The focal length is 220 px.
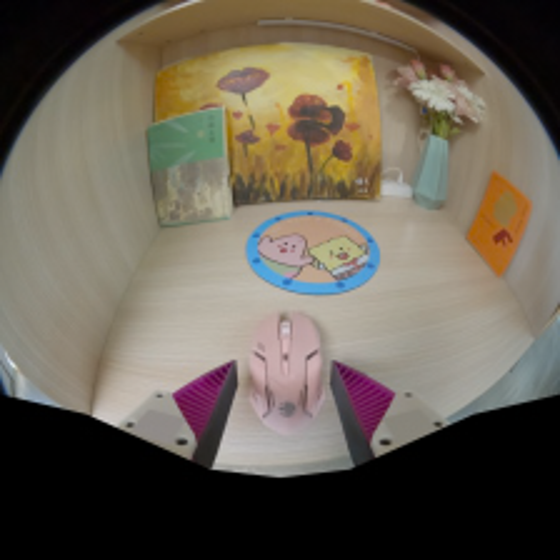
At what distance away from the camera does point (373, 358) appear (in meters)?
0.208

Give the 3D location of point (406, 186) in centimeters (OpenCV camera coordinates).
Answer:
(34.6, -25.6, 49.0)

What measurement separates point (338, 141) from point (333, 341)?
0.393 meters

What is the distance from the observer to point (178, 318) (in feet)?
0.846

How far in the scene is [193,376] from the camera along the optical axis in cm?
20.2

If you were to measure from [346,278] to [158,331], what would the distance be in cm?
26.0

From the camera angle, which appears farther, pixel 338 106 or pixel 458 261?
pixel 338 106

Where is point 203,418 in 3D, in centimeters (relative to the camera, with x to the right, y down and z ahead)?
(-3.5, 6.4, 8.0)

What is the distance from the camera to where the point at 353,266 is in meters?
0.309

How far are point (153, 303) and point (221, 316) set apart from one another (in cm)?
11.3

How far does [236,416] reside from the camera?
17.4cm

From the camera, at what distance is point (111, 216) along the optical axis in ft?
0.846

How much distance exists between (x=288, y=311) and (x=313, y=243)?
0.452ft

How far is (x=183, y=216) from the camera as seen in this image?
0.416m

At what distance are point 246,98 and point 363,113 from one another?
0.816 feet

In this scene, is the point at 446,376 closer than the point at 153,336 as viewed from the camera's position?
Yes

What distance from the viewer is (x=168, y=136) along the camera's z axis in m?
0.322

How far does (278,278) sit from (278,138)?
29.6 centimetres

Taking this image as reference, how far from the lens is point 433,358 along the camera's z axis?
194mm

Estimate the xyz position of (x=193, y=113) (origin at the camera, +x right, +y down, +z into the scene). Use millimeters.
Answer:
(-167, -319, 303)

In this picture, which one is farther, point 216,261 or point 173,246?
point 173,246

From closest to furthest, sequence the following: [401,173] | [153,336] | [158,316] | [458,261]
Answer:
1. [153,336]
2. [158,316]
3. [458,261]
4. [401,173]

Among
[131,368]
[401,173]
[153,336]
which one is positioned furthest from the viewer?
[401,173]
